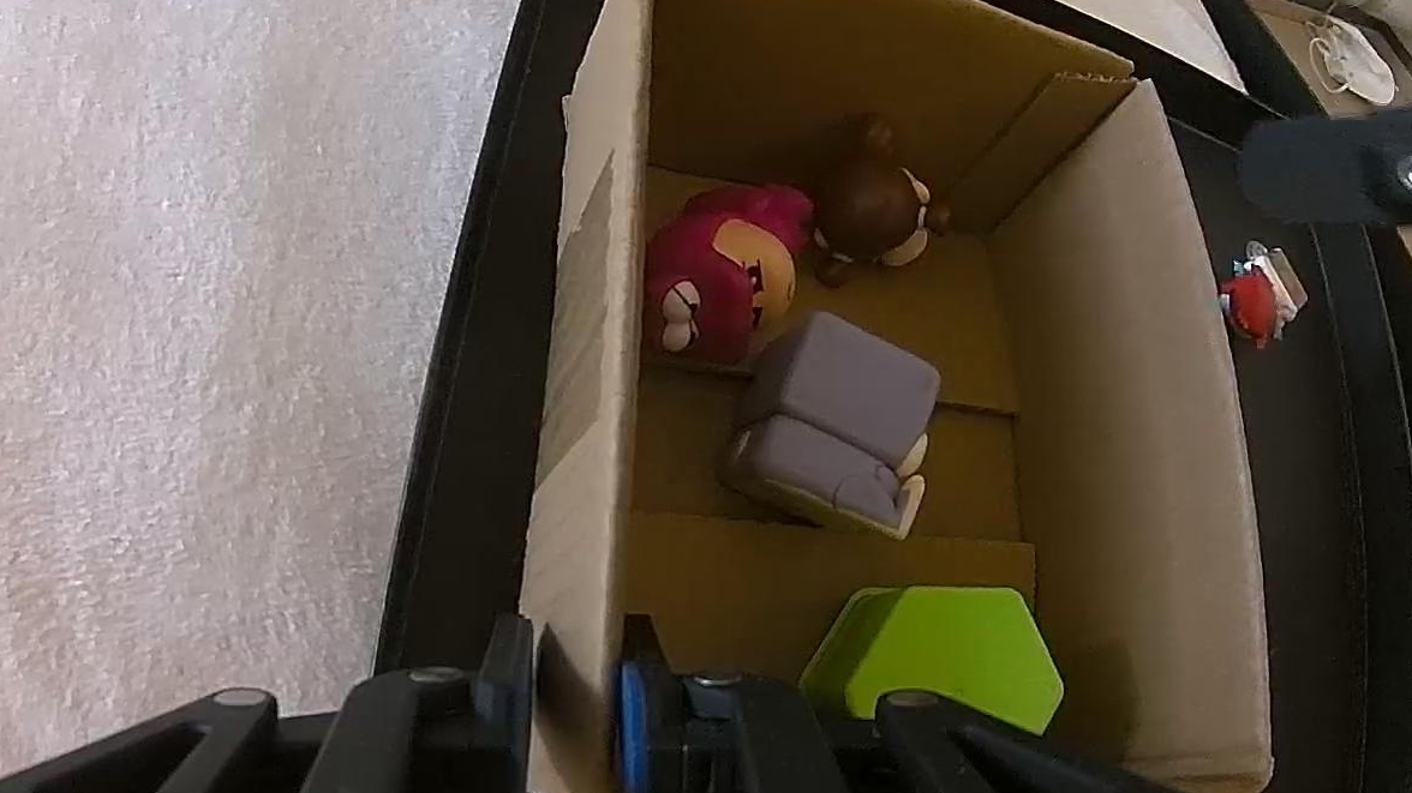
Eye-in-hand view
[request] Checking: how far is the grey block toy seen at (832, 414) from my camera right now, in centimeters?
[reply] 20cm
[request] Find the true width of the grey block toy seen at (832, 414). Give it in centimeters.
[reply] 5cm
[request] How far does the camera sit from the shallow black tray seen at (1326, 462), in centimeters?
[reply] 30cm
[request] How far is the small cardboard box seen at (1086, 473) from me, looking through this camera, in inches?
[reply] 9in
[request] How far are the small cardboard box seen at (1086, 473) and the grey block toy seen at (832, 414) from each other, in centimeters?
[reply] 8cm
